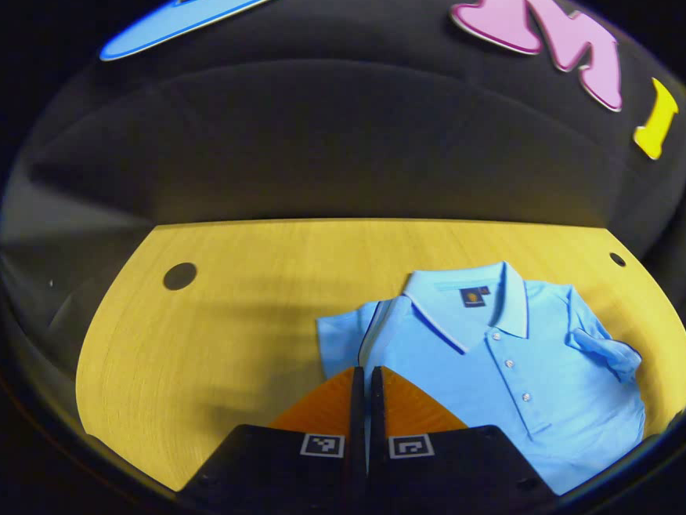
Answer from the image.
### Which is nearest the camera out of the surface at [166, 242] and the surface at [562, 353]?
the surface at [562, 353]

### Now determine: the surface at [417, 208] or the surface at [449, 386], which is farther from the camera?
the surface at [417, 208]

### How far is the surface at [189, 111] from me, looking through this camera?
7.5 inches

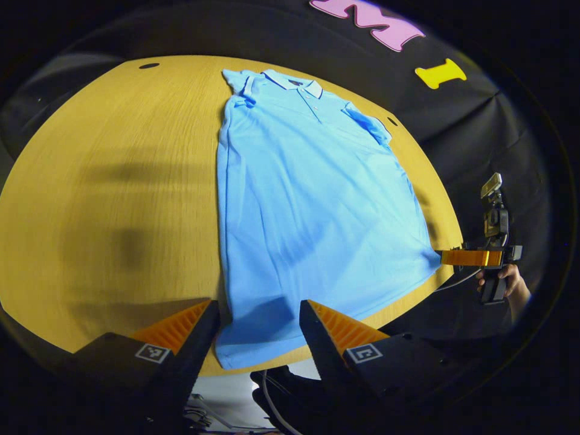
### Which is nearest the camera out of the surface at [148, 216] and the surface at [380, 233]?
the surface at [148, 216]

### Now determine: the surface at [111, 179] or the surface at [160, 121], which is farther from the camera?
the surface at [160, 121]

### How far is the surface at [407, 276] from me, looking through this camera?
9.1 inches

